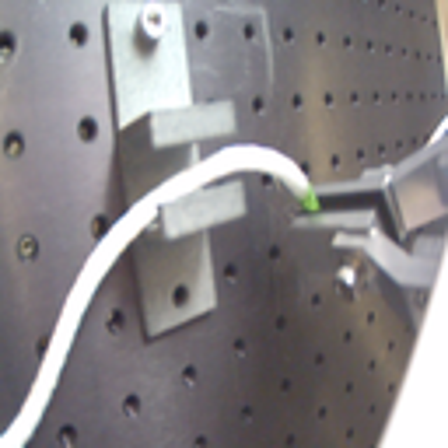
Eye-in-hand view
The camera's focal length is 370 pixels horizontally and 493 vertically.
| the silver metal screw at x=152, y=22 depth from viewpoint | 121 millimetres. |
